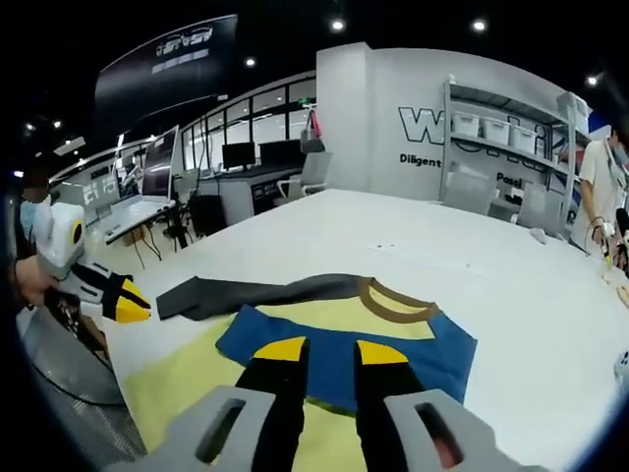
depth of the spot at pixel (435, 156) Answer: 2.14 meters.
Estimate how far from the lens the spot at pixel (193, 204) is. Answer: 2.28 meters.
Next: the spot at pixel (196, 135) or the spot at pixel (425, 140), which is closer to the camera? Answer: The spot at pixel (425, 140).
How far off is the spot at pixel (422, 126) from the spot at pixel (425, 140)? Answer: 0.18 meters.
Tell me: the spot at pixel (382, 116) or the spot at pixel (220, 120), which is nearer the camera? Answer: The spot at pixel (382, 116).
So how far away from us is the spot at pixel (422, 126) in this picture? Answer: 2.07 meters.
